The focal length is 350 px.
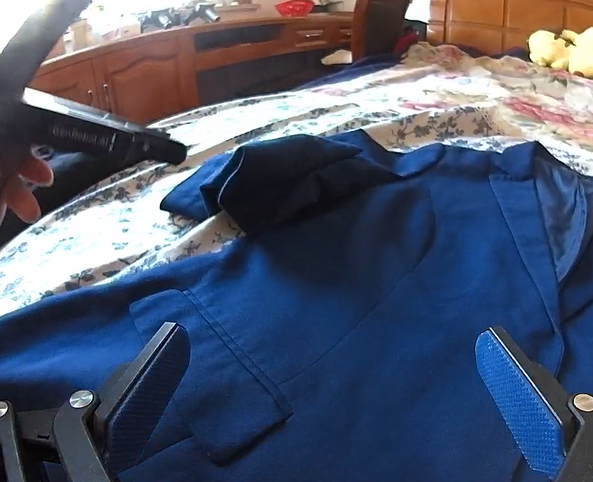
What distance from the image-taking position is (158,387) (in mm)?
89

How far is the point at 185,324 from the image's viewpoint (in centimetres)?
20.2

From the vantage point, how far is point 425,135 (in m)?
0.503

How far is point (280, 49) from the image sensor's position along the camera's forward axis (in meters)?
1.402

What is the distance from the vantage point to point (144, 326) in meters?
0.199

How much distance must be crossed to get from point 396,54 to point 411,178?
1.232 m

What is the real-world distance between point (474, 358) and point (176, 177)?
403 millimetres

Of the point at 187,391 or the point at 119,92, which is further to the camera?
the point at 119,92

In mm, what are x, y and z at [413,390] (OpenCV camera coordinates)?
(57, 76, 154)

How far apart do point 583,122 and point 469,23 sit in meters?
1.082

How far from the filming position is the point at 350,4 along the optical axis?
5.912 feet

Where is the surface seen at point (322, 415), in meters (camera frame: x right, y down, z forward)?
(0.010, 0.083, 0.148)

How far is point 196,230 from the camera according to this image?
0.300 m

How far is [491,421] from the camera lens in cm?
12.9

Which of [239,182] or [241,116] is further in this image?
[241,116]

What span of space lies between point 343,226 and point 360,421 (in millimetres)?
174

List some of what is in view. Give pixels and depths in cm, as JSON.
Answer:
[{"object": "blazer", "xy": [398, 304], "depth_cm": 20.6}, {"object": "flap pocket", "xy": [230, 394], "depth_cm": 15.8}, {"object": "yellow soft toy", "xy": [573, 51], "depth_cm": 95.3}, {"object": "wooden headboard", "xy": [556, 7], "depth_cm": 100.1}]

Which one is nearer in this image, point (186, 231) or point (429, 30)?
point (186, 231)
